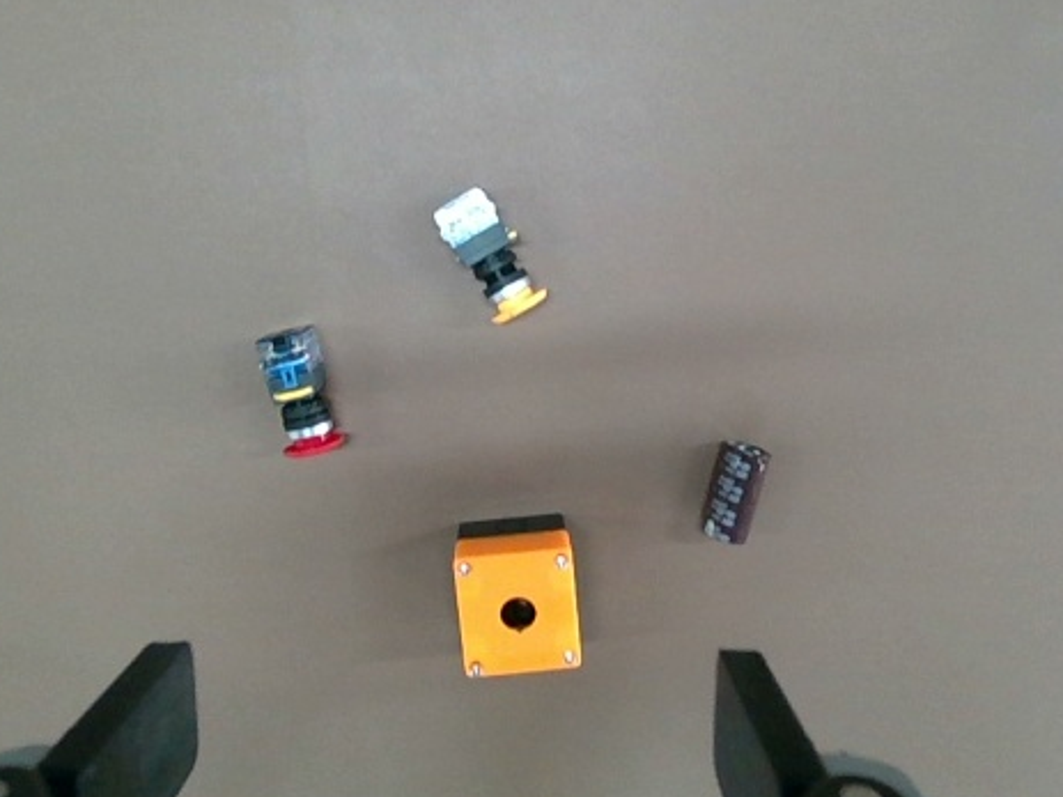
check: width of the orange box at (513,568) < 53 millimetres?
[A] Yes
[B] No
[B]
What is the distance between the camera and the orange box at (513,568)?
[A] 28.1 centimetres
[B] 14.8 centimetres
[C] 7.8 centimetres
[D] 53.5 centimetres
[D]
